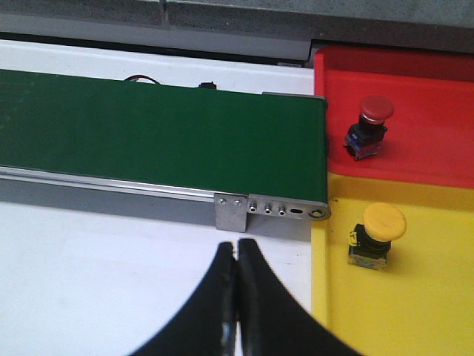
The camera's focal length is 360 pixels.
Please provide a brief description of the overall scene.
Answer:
A long, flat green panel with a metallic front edge rests on a white surface, extending in from the left. To the right are a red area towards the back and a yellow area towards the front, each holding a dark-bodied object with a cap of a similar colour. The dark tips of a gripper extend into view from the bottom of the photograph.
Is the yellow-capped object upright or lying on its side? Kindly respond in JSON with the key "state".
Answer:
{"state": "upright"}
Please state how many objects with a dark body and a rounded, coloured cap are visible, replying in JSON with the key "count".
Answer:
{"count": 2}
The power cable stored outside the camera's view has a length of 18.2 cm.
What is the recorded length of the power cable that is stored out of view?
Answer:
The recorded length of the power cable is 18.2 cm.
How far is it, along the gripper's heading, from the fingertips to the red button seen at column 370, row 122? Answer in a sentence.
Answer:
I'd say 0.314 m.
